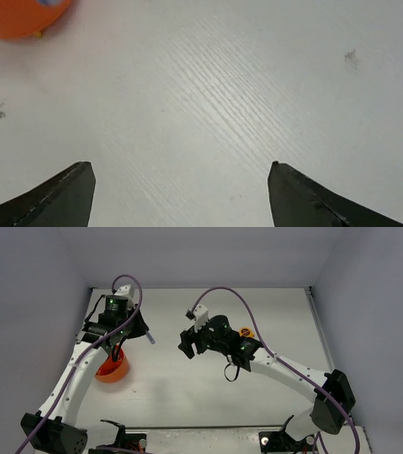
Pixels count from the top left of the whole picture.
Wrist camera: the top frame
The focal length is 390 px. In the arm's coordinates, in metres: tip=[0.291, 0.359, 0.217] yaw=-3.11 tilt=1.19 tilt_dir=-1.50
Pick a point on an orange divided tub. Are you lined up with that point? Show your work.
Orange divided tub: pixel (15, 3)
Where the gripper would land if lowered straight down: (207, 217)
Error right in the picture ≈ -0.165 m
Error up in the picture ≈ 0.184 m
Picture right, in the arm's axes = (cos(yaw), sin(yaw)) = (cos(-3.11), sin(-3.11)) = (-1.000, -0.032)
Picture up, in the arm's axes = (-sin(yaw), cos(yaw)) = (0.032, -1.000)
Move = error right × picture right + error up × picture up = -0.165 × (-1.000, -0.032) + 0.184 × (0.032, -1.000) = (0.171, -0.179) m
New position = tip + move = (0.291, 0.359) + (0.171, -0.179) = (0.462, 0.180) m
Distance to move = √(0.171² + (-0.179)²) = 0.248 m
Lined up (within 0.02 m)? 0.248 ≥ 0.02, so no
